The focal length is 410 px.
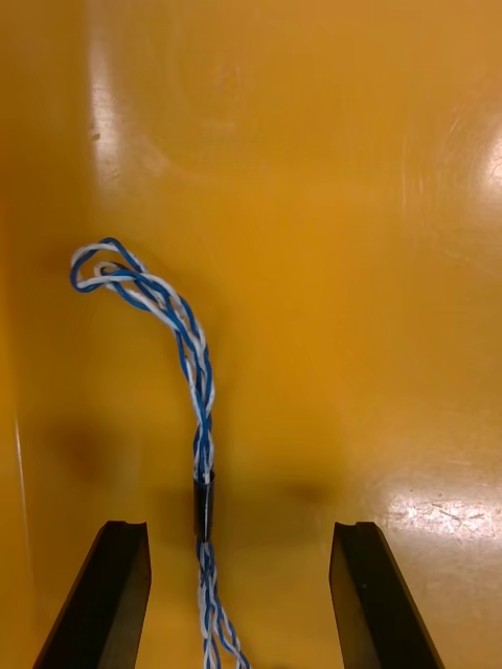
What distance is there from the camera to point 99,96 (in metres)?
0.084

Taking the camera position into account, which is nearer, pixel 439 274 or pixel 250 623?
pixel 439 274

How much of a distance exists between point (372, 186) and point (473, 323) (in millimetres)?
40

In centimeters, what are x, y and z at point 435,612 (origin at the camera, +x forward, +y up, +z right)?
(12.7, -8.7, 6.0)

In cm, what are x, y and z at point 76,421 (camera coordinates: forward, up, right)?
(10.9, -2.3, -4.4)

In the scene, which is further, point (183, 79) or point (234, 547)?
point (234, 547)

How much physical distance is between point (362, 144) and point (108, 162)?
0.177ft

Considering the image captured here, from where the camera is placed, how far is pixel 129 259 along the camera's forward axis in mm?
94

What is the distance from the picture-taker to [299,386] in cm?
10.2

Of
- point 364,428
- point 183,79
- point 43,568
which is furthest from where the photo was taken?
point 43,568

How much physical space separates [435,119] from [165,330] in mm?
74

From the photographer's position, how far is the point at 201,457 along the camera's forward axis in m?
0.110

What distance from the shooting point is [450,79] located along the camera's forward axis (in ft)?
0.268

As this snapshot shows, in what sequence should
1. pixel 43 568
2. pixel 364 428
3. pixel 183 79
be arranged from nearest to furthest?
pixel 183 79 → pixel 364 428 → pixel 43 568

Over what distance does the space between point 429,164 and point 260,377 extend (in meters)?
0.060

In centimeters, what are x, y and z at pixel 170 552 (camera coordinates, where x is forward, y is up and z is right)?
(12.3, -6.6, -2.1)

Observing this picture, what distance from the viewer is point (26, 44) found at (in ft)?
0.267

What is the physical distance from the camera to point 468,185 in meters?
0.088

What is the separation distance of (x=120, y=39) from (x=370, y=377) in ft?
0.299

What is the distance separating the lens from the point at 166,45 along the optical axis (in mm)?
81

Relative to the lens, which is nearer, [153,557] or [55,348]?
[55,348]

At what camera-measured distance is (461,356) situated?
99 millimetres

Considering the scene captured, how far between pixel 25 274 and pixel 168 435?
0.053 metres
